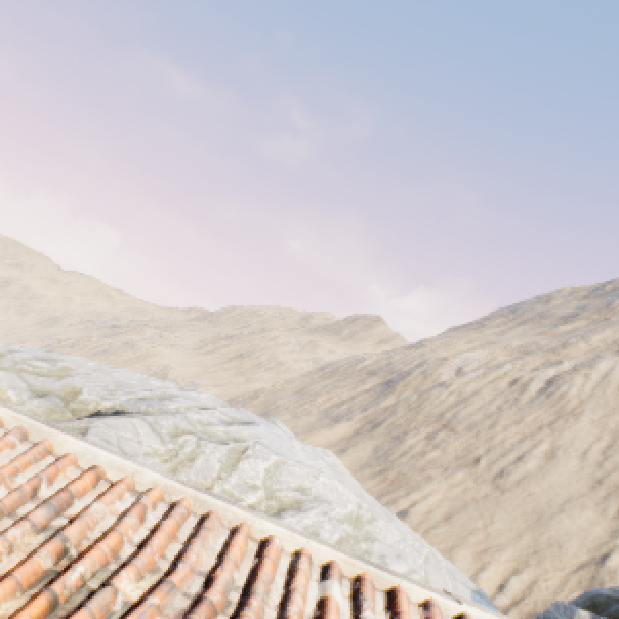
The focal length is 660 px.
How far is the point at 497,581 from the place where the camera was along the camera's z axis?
3112cm

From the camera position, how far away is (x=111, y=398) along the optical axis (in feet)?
49.7

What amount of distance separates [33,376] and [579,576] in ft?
87.2

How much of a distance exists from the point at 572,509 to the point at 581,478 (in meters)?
3.49

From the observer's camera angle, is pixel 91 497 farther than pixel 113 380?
No

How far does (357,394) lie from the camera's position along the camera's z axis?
60.3 meters

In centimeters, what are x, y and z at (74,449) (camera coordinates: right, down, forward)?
(-146, 88, 384)

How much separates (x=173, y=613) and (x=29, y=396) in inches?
465

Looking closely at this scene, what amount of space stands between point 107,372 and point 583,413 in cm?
3763

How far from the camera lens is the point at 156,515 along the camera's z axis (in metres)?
3.57

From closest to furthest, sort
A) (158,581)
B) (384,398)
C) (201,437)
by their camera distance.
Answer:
(158,581)
(201,437)
(384,398)

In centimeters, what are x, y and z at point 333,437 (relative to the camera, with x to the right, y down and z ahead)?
(143, 997, 5065)

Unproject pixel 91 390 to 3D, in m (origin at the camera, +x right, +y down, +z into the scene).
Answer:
(-5.29, 1.99, 15.06)

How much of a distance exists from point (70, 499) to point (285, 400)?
198 feet

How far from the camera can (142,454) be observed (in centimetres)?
1278

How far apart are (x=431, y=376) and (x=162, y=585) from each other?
5648 centimetres

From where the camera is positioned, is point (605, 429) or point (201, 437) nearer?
point (201, 437)

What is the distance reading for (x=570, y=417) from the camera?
4600 cm

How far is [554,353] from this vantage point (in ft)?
192

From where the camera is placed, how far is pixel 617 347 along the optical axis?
186 ft

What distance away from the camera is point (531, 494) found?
125 ft

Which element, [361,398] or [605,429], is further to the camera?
[361,398]

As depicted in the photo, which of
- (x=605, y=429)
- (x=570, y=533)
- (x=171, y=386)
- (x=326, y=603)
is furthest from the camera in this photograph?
(x=605, y=429)
